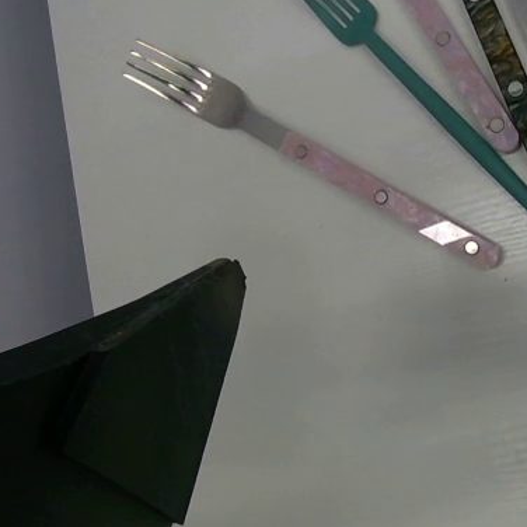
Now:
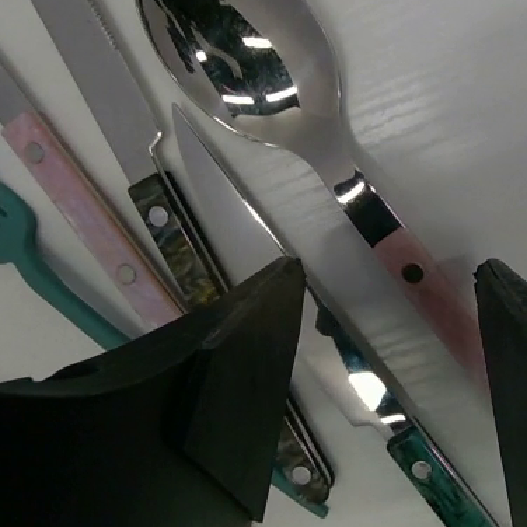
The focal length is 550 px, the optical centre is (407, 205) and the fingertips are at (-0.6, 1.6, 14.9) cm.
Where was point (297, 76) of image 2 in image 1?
out of view
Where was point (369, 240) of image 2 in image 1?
out of view
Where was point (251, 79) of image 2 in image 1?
out of view
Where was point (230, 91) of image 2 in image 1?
out of view
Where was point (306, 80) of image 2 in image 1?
out of view
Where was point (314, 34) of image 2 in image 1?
out of view
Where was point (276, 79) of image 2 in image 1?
out of view
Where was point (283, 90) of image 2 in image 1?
out of view
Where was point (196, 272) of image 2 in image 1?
[497, 32]
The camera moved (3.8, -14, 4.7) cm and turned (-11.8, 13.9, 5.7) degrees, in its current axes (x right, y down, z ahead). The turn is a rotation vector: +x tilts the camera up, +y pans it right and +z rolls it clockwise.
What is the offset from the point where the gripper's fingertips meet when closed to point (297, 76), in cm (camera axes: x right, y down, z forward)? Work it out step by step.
In image 1: out of view, so can't triangulate
Depth ≈ 14.3 cm
Right of the camera = (x - centre x) × depth / focal length = (297 - 407) × 14.3 / 550 = -2.9 cm
Down from the camera = (y - centre y) × depth / focal length = (76 - 205) × 14.3 / 550 = -3.4 cm
From the fingertips = (right, down, depth) - fingertips = (-2.9, -3.4, 14.3) - (-0.6, 1.6, 14.9) = (-2.3, -5.0, -0.6) cm
Between the fingers? no
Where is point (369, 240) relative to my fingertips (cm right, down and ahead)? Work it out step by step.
In image 1: out of view, so can't triangulate
Depth ≈ 15.5 cm
Right of the camera = (x - centre x) × depth / focal length = (369 - 407) × 15.5 / 550 = -1.1 cm
Down from the camera = (y - centre y) × depth / focal length = (240 - 205) × 15.5 / 550 = 1.0 cm
From the fingertips = (right, down, depth) - fingertips = (-1.1, 1.0, 15.5) - (-0.6, 1.6, 14.9) = (-0.5, -0.6, 0.6) cm
Between the fingers? maybe
